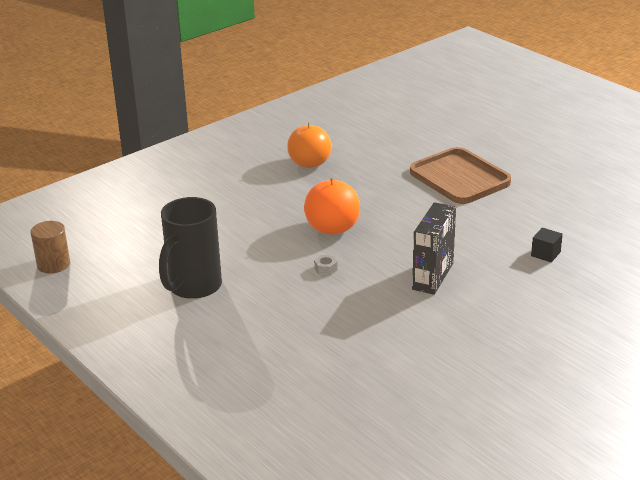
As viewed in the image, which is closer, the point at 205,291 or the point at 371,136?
the point at 205,291

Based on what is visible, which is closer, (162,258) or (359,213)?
(162,258)

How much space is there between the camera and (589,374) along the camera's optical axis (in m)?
1.27

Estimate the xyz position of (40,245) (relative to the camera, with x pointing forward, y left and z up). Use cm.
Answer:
(143.2, 35.0, -0.7)

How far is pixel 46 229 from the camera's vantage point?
144.3cm

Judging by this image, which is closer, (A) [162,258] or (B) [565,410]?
(B) [565,410]

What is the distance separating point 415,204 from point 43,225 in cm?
50.0

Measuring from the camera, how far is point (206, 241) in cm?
136.7

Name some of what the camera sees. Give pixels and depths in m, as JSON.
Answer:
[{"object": "tray", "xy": [460, 175], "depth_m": 1.637}, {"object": "block", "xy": [546, 244], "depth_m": 1.443}]

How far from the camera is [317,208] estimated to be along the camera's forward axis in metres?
1.48

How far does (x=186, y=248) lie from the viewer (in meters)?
1.36

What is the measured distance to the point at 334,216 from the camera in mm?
1477

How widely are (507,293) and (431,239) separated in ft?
0.41

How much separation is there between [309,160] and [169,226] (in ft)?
1.13

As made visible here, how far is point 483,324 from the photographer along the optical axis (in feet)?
4.42

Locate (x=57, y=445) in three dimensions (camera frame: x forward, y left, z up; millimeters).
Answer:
(2071, 475, -372)

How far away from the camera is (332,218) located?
1477 mm

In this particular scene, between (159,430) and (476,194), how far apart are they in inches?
23.56
